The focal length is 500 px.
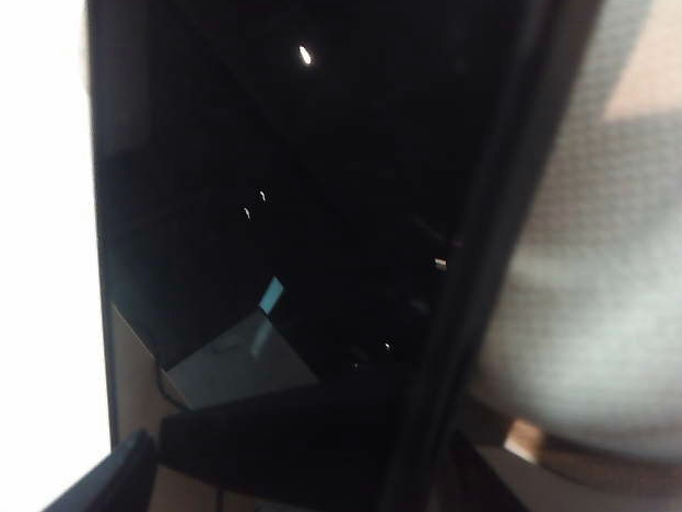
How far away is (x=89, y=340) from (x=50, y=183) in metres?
0.076

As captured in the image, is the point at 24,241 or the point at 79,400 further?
the point at 24,241

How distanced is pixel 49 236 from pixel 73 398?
70 millimetres

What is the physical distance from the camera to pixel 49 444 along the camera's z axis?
7.68 inches

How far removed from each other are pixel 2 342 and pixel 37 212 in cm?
6.2

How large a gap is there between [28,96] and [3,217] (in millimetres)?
58

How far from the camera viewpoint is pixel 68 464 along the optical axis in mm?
186

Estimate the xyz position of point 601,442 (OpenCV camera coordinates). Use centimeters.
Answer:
(4.5, 3.2, 8.6)

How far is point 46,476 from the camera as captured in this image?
0.194 meters

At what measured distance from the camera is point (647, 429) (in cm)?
8.2

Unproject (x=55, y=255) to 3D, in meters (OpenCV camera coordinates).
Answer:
(-0.118, 0.000, 0.208)

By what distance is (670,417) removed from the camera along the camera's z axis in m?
0.080

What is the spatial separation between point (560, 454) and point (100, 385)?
0.154 meters

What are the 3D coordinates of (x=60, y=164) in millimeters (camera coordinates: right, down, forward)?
(-118, -39, 213)

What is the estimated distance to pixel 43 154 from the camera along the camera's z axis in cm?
22.3

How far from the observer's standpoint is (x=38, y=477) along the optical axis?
19.8 cm

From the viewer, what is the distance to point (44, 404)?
7.90 inches

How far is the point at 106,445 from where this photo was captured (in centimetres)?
17.3
